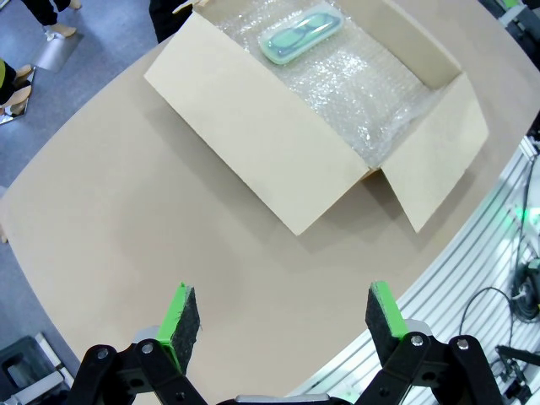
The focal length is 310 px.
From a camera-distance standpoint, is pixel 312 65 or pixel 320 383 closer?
pixel 312 65

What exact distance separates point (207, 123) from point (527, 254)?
2.807 feet

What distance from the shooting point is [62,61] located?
4.679ft

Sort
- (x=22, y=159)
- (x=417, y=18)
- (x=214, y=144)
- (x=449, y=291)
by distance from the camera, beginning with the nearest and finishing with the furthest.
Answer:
(x=214, y=144)
(x=417, y=18)
(x=449, y=291)
(x=22, y=159)

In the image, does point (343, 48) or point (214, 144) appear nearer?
point (214, 144)

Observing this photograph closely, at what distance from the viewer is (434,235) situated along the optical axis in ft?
1.491

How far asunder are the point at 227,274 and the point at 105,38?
1760 mm

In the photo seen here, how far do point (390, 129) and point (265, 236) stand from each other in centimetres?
26.5

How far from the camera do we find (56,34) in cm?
140.0

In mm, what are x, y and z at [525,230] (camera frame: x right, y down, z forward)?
(688, 63, 615)

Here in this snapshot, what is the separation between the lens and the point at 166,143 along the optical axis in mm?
456

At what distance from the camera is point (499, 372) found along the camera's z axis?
22.01 inches

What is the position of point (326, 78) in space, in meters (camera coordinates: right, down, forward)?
(0.095, -0.212, 0.471)

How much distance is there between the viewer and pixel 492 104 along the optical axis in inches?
19.45

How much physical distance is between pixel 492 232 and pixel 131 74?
0.854 metres

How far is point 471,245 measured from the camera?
595mm

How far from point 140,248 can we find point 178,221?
7.4cm

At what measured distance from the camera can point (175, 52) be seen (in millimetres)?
403

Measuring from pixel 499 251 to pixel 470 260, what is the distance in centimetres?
11.0

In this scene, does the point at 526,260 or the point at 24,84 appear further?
the point at 24,84

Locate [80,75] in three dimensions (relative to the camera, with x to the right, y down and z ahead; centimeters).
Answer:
(-109.2, -76.1, 141.6)

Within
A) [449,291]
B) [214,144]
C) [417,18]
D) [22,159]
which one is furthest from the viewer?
[22,159]

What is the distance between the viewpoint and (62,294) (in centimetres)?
41.8
